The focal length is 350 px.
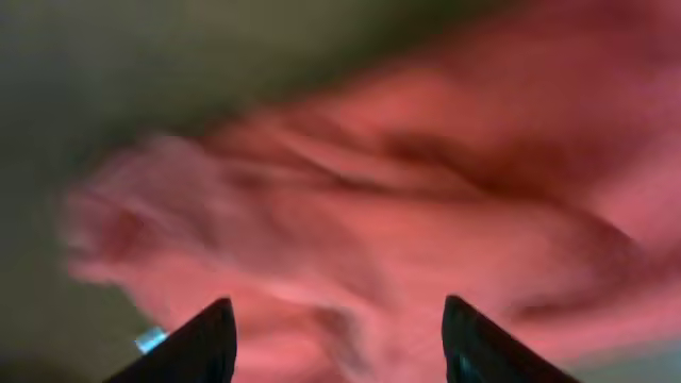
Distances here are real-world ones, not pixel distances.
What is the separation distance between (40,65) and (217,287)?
171 mm

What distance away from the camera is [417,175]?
0.19 meters

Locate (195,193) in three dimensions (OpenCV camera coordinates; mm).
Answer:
(-91, 0, 215)

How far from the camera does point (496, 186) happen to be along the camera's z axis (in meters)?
0.19

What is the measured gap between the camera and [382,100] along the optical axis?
0.18 m

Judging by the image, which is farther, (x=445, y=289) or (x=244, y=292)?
(x=244, y=292)

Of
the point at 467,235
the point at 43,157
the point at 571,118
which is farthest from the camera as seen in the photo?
the point at 43,157

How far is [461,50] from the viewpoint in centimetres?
17.0

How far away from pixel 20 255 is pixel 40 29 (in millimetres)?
162

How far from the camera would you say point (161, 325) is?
0.25m

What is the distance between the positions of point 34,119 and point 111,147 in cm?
5.2

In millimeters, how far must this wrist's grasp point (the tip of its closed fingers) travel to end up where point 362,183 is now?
111

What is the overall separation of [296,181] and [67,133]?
147 millimetres

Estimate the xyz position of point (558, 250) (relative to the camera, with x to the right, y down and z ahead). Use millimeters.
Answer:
(121, 32, 192)

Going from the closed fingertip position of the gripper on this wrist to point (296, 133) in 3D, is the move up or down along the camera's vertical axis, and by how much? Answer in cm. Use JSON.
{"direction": "up", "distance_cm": 6.7}

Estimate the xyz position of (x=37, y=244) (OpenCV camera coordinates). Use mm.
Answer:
(-216, 37, 244)

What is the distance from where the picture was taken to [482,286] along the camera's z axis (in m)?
0.20

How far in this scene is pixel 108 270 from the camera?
24.3cm

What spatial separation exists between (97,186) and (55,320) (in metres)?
0.13

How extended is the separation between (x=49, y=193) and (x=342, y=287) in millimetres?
205

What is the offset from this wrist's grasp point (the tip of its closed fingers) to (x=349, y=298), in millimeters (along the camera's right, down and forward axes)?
(7, 35, 129)

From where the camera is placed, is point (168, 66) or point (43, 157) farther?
point (43, 157)

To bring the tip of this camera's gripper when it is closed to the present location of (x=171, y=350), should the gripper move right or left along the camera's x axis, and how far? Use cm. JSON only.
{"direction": "left", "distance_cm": 3.1}

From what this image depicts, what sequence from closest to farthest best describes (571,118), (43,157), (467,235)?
(571,118)
(467,235)
(43,157)

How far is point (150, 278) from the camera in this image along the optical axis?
240 mm

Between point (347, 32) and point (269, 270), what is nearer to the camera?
point (347, 32)

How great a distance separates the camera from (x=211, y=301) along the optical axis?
24.0 cm
